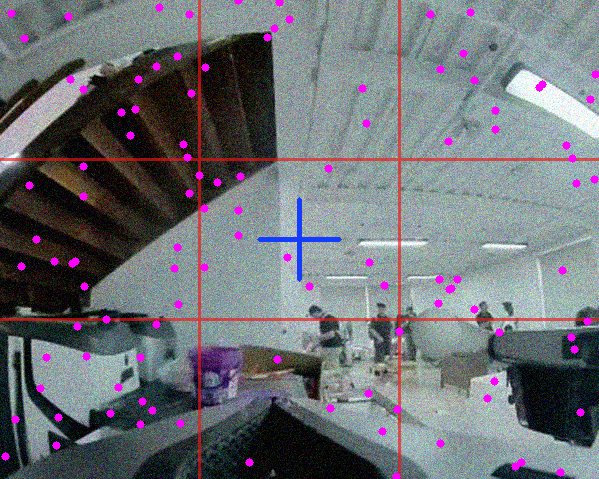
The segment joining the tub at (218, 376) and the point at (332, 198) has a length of 8.4 ft.
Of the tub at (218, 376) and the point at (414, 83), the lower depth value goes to the tub at (218, 376).
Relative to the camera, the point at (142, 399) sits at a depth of 1.9 ft.
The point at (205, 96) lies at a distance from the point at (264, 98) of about 1.3 ft.
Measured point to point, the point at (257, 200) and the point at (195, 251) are 2.3 ft apart.
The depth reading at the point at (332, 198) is 9.6 ft.
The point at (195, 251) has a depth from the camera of 6.4 ft.
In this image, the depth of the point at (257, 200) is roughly 7.1 ft.
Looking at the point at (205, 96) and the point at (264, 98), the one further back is the point at (264, 98).
